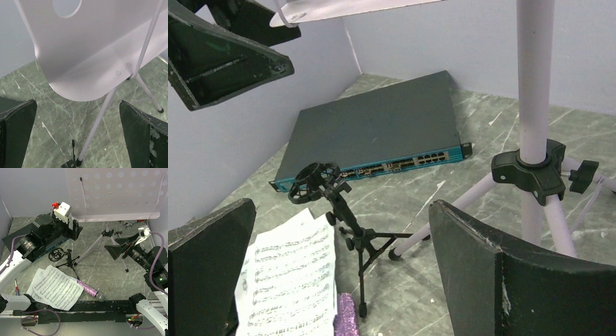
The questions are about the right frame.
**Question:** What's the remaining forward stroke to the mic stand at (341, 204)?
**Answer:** about 16 cm

